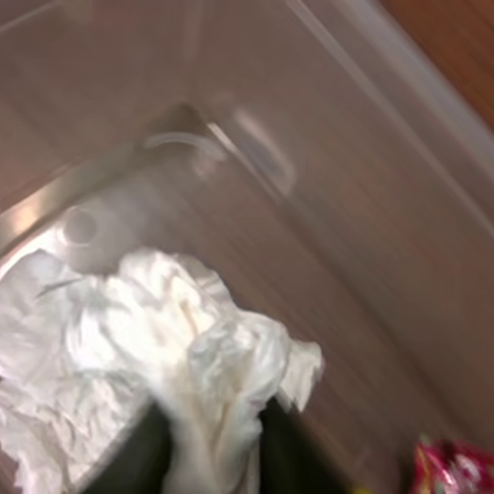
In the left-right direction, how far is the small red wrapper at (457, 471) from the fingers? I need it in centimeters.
About 9 centimeters right.
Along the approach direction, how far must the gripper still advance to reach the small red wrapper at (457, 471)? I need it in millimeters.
About 48 millimeters along the axis.
